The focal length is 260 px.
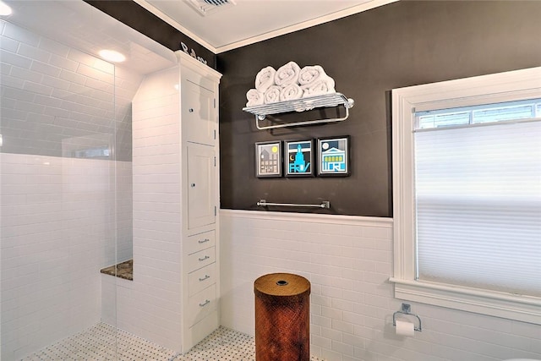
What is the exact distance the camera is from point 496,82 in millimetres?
1486

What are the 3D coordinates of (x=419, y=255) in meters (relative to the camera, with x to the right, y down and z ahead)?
(1.00, 0.51, 1.71)

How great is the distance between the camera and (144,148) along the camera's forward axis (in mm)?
2213

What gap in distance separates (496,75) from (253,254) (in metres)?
2.07

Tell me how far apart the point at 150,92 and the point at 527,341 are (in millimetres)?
3073

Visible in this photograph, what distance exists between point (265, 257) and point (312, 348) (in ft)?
2.56

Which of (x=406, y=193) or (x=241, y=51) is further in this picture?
(x=241, y=51)

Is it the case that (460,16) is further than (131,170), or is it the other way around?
(131,170)

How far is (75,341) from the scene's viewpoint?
1815 mm

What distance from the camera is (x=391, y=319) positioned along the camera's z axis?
1767mm

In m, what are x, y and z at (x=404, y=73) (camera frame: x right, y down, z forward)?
(0.91, -0.73, 1.73)

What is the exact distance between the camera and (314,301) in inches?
78.8

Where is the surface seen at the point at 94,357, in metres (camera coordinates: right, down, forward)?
(-1.28, 1.28, 1.85)

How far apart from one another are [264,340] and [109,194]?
164 centimetres

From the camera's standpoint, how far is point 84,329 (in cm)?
190

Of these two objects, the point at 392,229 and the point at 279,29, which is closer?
the point at 392,229

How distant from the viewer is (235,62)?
2.33 metres

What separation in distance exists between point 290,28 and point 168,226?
1878mm

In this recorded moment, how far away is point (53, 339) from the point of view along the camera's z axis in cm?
172

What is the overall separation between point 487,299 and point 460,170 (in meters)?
0.78

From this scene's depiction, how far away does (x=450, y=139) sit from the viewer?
1622mm
